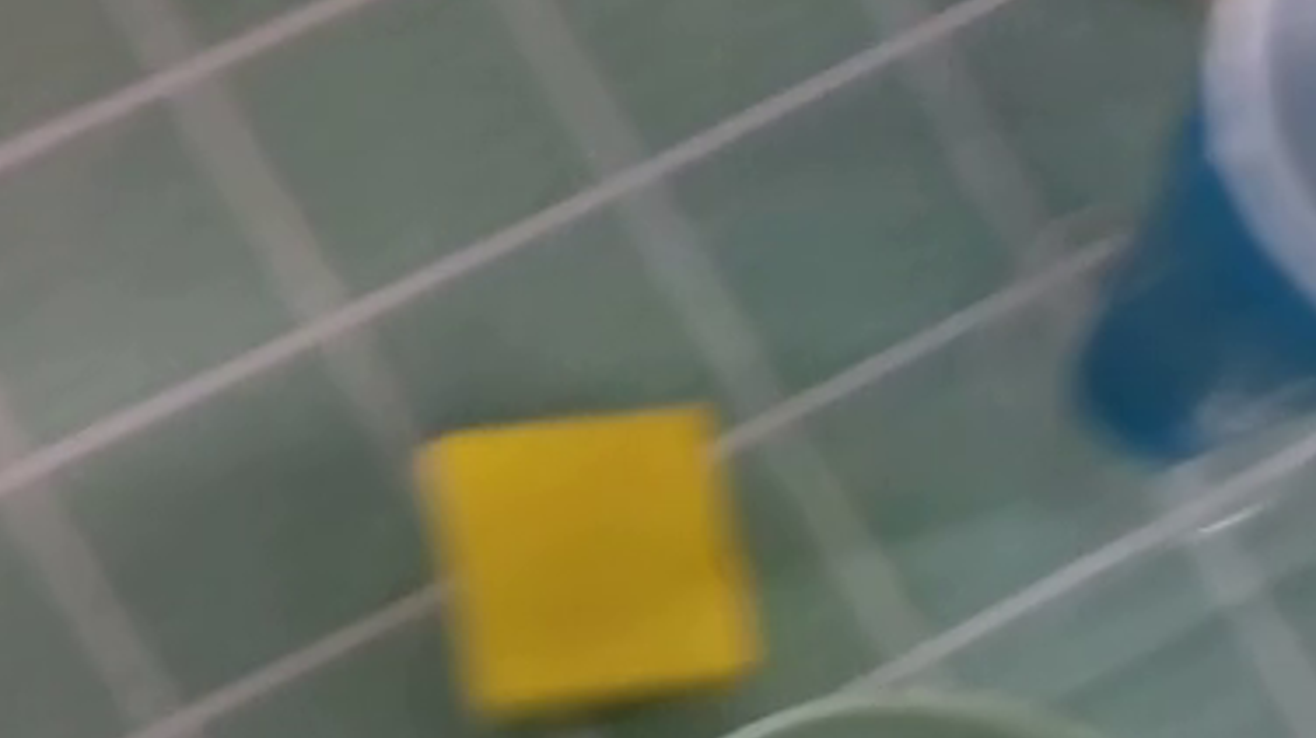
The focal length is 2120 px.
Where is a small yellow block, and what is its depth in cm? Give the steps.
Pixel: (582, 529)
Opposite edges: (453, 581), (732, 532)
Span in pixels = sqrt((732 - 453)**2 + (581 - 532)**2) = 283 px
Physical span ~ 3.7 cm
Depth = focal length * physical span / span in pixels = 2120 * 3.7 / 283 = 27.7 cm
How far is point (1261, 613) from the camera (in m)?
0.326
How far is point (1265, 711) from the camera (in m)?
0.324
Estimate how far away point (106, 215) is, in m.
0.311
